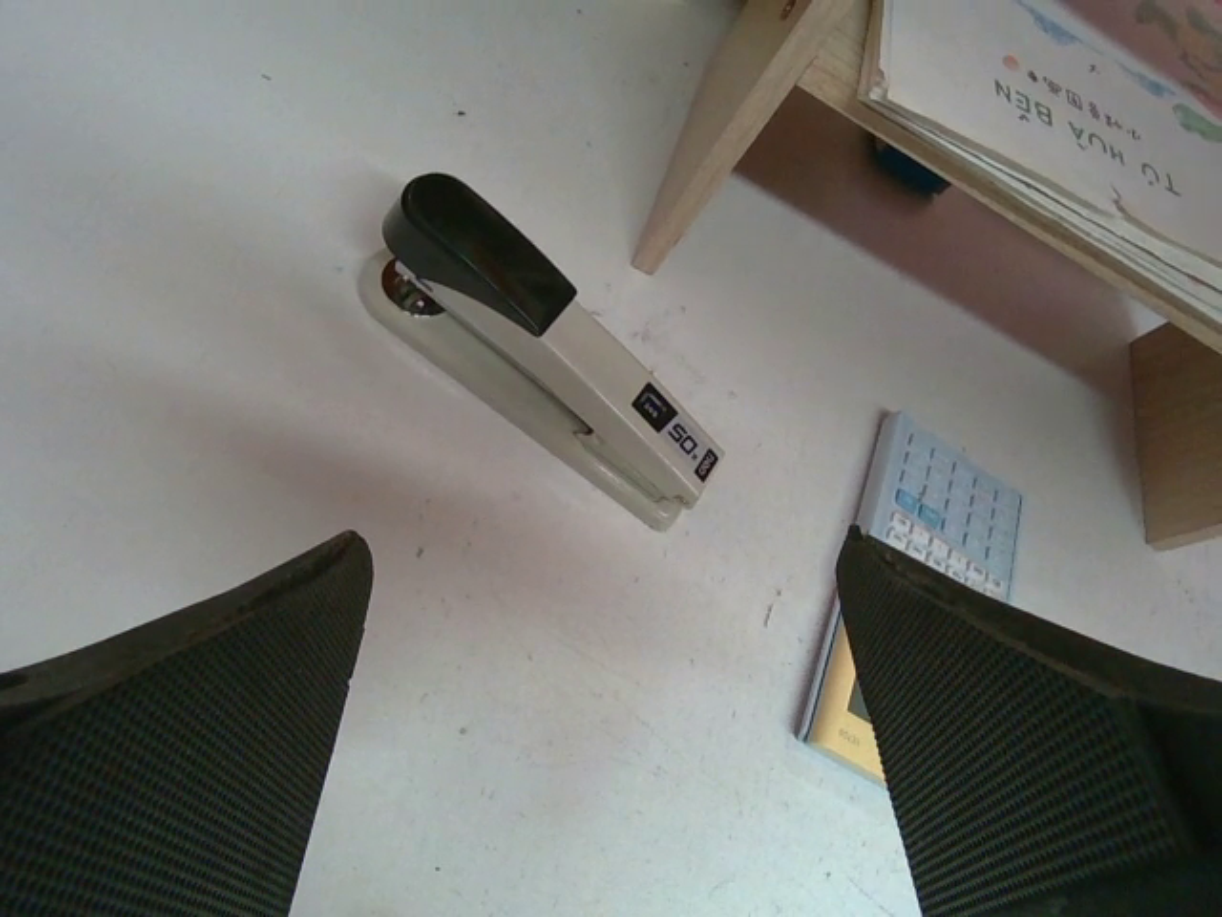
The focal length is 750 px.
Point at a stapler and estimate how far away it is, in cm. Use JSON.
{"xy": [461, 285], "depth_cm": 24.8}
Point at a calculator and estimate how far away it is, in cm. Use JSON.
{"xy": [930, 505], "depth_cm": 33.3}
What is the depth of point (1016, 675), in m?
0.08
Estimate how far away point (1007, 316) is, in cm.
43.6
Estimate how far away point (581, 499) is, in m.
0.28
